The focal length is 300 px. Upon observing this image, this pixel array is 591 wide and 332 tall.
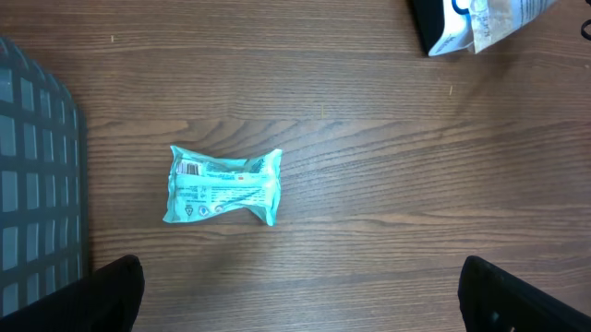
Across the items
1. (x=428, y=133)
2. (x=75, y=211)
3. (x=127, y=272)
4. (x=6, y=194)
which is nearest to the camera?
(x=127, y=272)

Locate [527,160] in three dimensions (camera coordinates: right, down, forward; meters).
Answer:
(0.325, -0.009, 0.419)

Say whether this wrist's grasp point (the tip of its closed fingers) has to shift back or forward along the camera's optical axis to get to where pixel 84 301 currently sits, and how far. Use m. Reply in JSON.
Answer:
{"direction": "back", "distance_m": 0.026}

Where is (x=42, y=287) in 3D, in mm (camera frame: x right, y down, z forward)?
(-189, 89, 220)

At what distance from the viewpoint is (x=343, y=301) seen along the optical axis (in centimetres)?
36.2

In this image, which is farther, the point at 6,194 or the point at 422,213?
the point at 422,213

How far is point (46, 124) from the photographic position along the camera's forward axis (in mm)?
240

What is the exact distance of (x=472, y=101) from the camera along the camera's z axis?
0.412m

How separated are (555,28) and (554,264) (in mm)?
345

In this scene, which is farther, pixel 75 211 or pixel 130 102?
pixel 130 102

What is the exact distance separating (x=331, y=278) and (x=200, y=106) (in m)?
0.259

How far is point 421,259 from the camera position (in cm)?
38.2

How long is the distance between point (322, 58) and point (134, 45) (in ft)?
0.740

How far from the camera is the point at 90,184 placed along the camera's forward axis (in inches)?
12.95

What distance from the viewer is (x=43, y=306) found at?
0.062 metres

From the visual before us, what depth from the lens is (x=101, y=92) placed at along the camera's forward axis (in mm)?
337

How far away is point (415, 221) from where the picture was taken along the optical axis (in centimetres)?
38.5

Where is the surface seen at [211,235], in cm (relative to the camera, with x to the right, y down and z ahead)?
(-9.8, 7.9, 34.5)

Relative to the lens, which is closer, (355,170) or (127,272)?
(127,272)

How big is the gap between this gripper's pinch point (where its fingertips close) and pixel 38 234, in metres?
0.228

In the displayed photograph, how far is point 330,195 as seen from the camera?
37.0cm

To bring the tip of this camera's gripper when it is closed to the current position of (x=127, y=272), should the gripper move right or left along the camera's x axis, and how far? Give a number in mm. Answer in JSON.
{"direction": "left", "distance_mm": 48}

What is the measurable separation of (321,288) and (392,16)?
0.366 metres

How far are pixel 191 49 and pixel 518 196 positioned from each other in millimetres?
473

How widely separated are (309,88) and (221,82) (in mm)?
108

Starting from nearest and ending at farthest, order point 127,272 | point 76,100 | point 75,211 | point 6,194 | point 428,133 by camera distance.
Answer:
point 127,272
point 6,194
point 75,211
point 76,100
point 428,133

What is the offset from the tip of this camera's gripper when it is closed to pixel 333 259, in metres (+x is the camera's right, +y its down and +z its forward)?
(0.045, 0.079, 0.269)
